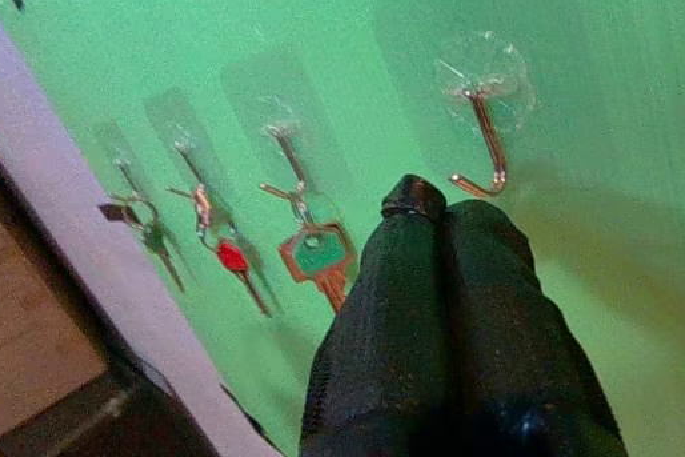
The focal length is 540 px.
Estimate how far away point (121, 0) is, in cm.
21.7
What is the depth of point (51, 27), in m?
0.292
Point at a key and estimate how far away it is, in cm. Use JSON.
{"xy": [317, 253], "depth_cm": 19.1}
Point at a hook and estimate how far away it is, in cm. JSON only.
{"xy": [477, 96], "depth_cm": 12.2}
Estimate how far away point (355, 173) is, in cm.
16.9
